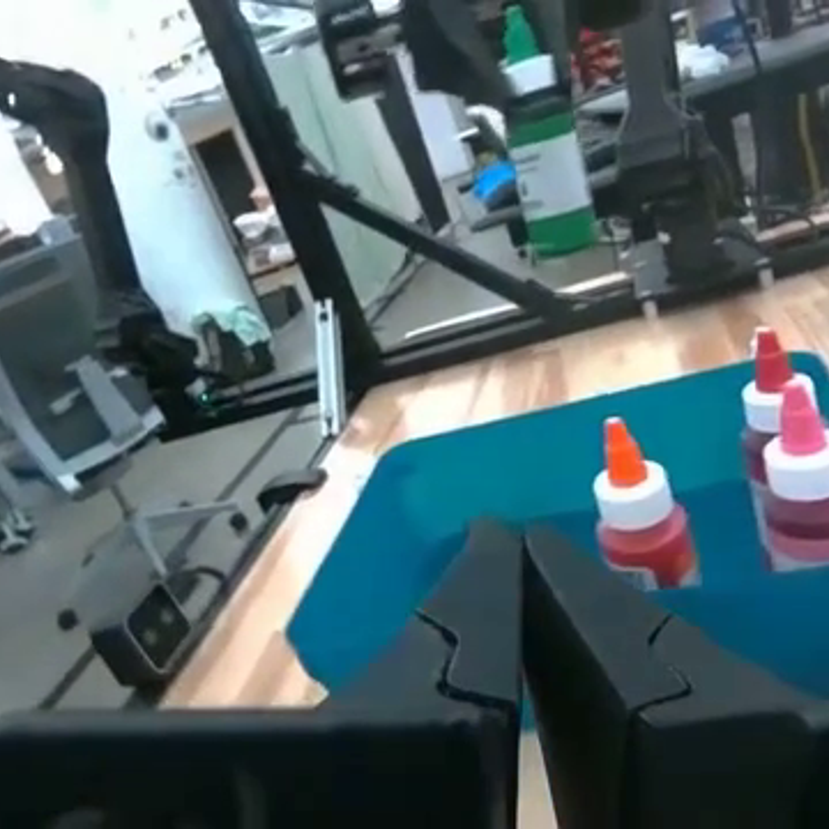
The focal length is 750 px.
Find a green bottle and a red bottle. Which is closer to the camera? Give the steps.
Green bottle: at (546, 157), depth ≈ 37.5 cm
Red bottle: at (818, 528), depth ≈ 25.7 cm
Comparison: 25.7 < 37.5
Closer to the camera: red bottle
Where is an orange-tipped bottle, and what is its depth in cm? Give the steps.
Position in the image: (643, 533)
Edges: (616, 417), (656, 587)
Span in pixels = √((656 - 616)² + (587 - 417)²) = 175 px
Actual span ≈ 6.6 cm
Depth = focal length × actual span / span in pixels = 750 × 6.6 / 175 = 28.3 cm
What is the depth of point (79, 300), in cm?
250.1
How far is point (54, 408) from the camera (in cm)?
231.1
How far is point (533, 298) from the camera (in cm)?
77.1
